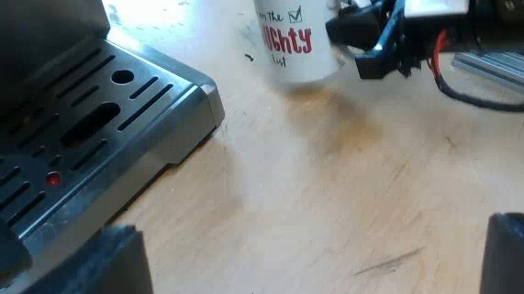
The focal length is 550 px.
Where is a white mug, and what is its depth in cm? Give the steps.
Location: (296, 17)
Opposite edges: (261, 29), (370, 3)
Size in pixels = √((370 - 261)² + (29 - 3)²) = 112 px
Actual size ≈ 10.4 cm
Depth = focal length × actual size / size in pixels = 550 × 10.4 / 112 = 51.1 cm
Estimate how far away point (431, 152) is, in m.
0.538
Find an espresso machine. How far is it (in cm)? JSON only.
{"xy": [47, 8], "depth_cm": 44.6}
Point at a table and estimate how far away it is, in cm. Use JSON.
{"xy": [320, 206], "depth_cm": 48.0}
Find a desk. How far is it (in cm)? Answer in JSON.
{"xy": [348, 196], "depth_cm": 49.0}
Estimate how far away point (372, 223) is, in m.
0.474
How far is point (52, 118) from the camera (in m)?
0.439
